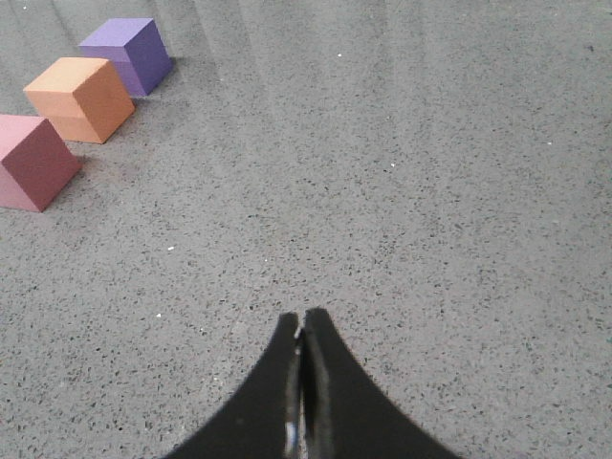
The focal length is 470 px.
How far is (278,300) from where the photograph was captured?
0.314 metres

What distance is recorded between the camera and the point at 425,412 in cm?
25.1

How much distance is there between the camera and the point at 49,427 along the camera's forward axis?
0.921 ft

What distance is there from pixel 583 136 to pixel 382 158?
0.155 meters

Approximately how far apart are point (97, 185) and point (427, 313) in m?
0.313

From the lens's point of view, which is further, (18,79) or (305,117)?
(18,79)

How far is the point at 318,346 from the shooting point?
3.71 inches

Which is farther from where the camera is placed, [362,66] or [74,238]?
[362,66]

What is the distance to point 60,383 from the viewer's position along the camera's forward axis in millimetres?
300

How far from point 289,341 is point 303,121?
0.368 meters

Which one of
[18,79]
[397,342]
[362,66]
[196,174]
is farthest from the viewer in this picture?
[18,79]

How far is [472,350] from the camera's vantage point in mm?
270

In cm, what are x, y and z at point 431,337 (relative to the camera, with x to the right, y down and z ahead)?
(7.6, 7.0, 27.9)

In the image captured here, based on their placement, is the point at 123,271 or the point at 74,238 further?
the point at 74,238

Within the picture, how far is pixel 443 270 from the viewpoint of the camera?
308mm

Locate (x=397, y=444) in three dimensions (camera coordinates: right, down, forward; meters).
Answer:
(0.013, 0.031, 0.064)

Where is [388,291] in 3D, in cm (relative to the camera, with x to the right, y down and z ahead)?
(5.5, 4.7, 30.5)

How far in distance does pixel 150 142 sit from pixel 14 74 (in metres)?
0.303

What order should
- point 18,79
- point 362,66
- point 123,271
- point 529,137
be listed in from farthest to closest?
point 18,79 > point 362,66 > point 529,137 > point 123,271

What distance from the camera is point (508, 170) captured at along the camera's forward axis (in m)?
0.359

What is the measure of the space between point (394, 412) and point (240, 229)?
298mm

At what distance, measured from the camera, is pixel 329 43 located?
0.539 meters

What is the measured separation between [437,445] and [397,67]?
46.3 centimetres
